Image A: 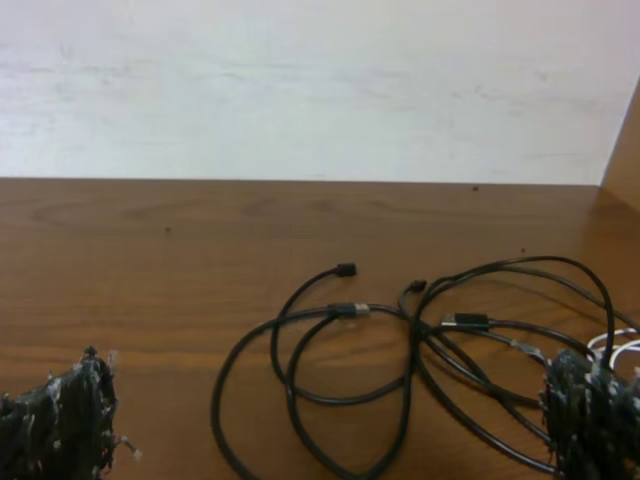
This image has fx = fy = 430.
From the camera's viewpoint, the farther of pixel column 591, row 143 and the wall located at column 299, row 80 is pixel column 591, row 143.
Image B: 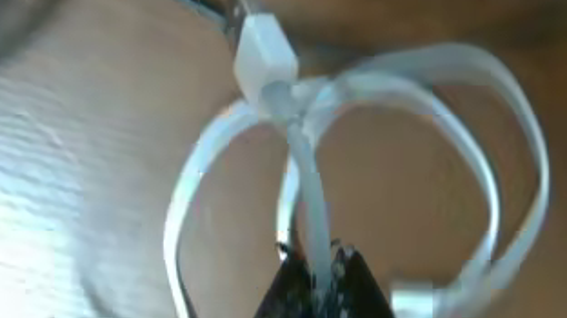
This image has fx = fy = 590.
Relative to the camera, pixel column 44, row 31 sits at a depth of 19.7 centimeters.
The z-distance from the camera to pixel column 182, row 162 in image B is 21.5 centimeters.
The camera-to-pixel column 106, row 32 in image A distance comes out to 50.6 centimeters.
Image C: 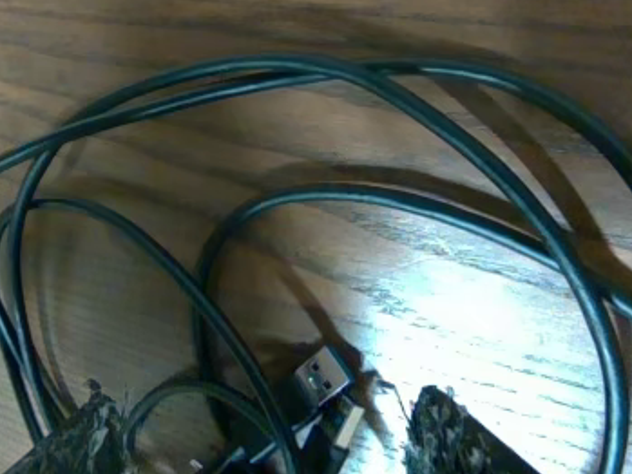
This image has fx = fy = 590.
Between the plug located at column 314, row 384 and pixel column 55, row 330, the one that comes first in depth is the plug located at column 314, row 384.
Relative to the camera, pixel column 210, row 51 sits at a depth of 16.4 centimeters.
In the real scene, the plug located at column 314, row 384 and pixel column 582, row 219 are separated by 8.1 centimeters, point to point.
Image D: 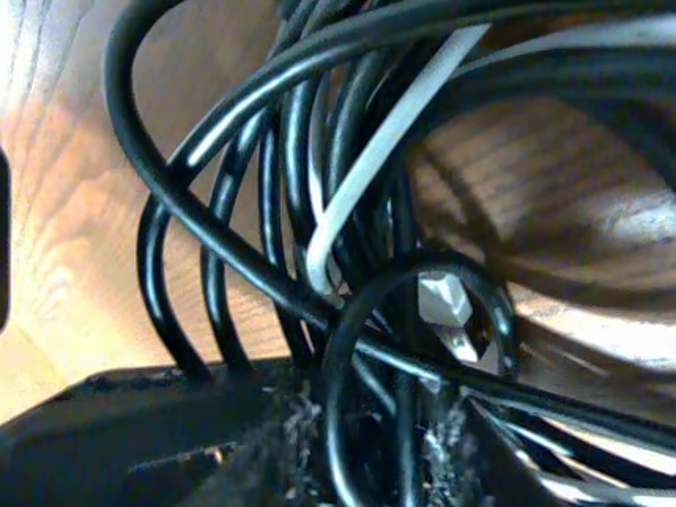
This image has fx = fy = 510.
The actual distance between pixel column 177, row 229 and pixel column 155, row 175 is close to 11.5 centimeters.
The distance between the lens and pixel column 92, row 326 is 39.7 centimeters.
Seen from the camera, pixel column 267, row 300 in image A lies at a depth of 38.4 centimeters.
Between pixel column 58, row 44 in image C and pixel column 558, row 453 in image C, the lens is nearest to pixel column 558, row 453 in image C.
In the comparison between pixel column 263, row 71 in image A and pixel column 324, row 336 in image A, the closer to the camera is pixel column 324, row 336 in image A.
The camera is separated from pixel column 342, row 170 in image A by 62.3 centimeters.
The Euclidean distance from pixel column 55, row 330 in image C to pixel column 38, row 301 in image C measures 1.3 centimeters.
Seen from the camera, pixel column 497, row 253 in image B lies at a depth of 24.6 centimeters.
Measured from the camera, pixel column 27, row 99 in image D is 21.6 centimeters away.
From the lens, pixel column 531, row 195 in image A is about 63.0 centimeters away.
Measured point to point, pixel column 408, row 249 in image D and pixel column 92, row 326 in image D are 36.2 centimeters apart.
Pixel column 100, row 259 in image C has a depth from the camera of 19.7 centimeters.
